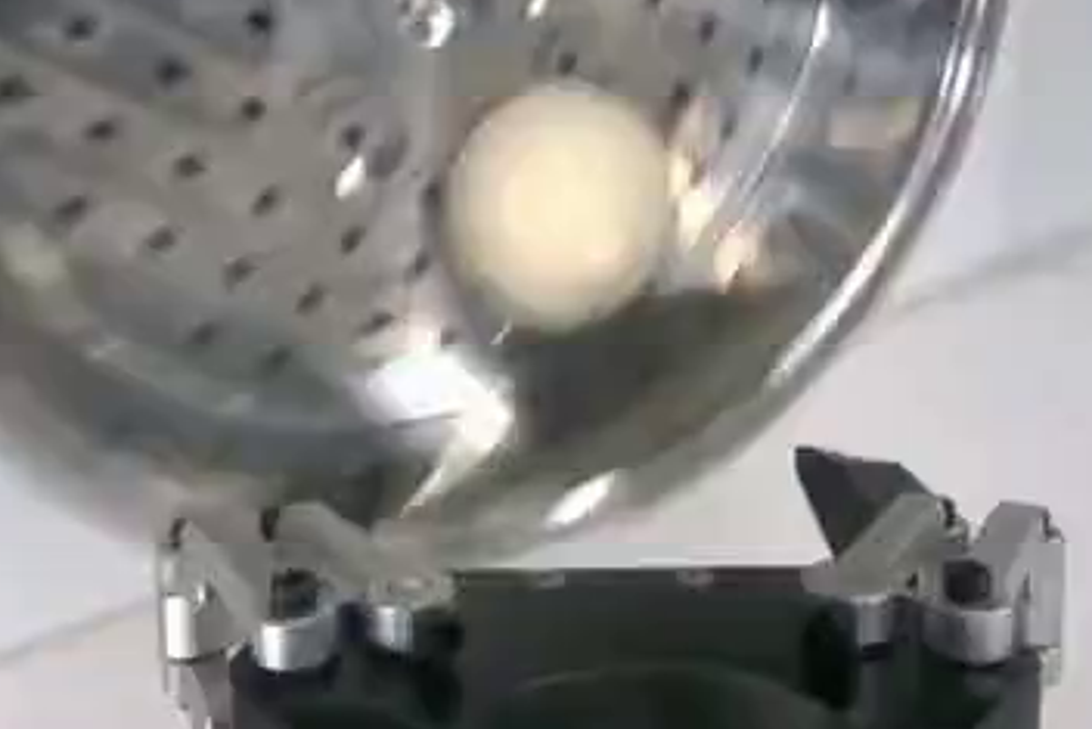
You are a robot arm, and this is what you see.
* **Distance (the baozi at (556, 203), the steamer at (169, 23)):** 118 millimeters
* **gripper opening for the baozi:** 74 millimeters
